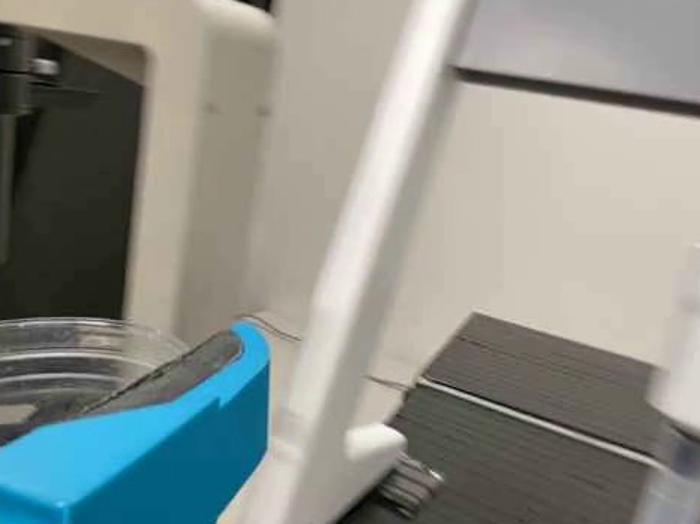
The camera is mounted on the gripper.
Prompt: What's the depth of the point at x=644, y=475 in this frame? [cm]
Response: 44.9 cm

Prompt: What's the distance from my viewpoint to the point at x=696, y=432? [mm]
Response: 222 mm

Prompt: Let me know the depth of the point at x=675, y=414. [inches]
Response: 8.9 in

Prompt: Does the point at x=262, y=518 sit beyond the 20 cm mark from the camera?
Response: yes

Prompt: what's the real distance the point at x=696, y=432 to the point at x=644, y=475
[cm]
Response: 25.5 cm

